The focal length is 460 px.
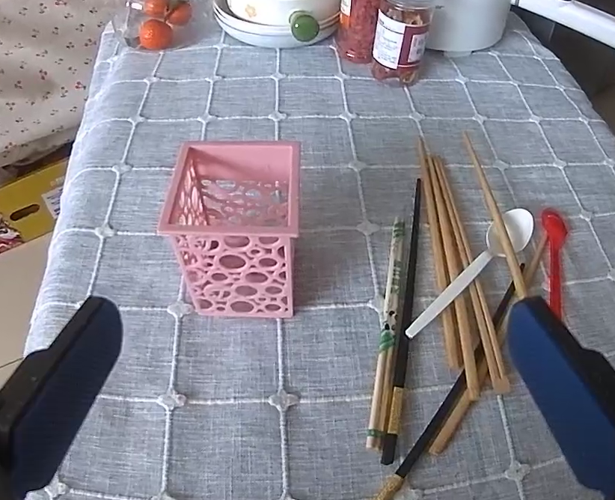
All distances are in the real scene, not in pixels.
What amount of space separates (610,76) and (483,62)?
778 mm

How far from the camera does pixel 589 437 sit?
7.1 centimetres

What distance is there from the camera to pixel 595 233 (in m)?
0.37

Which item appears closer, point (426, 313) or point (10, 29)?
point (426, 313)

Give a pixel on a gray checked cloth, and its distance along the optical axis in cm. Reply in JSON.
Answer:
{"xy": [259, 450], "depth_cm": 26.5}

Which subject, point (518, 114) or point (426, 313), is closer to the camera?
point (426, 313)

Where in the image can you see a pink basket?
(233,225)

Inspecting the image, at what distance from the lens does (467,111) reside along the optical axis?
465 mm

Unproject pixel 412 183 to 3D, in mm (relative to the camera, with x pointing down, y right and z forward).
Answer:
(-58, 94, 402)

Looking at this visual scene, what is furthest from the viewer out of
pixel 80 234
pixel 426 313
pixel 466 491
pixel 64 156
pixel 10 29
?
pixel 64 156

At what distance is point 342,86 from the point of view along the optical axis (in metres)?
0.48

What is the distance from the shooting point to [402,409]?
0.929 feet

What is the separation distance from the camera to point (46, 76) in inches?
23.00

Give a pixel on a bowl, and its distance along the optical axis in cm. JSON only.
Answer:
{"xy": [277, 8], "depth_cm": 46.0}

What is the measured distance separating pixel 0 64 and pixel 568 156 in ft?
2.48

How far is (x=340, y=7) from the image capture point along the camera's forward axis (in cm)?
48.8

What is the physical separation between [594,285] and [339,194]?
9.33 inches

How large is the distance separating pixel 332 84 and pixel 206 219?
9.44 inches

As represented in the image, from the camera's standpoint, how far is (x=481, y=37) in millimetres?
504

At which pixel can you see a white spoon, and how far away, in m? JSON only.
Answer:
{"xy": [472, 270], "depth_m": 0.330}

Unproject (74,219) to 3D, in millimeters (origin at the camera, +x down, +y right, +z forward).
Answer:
(-20, -200, 360)
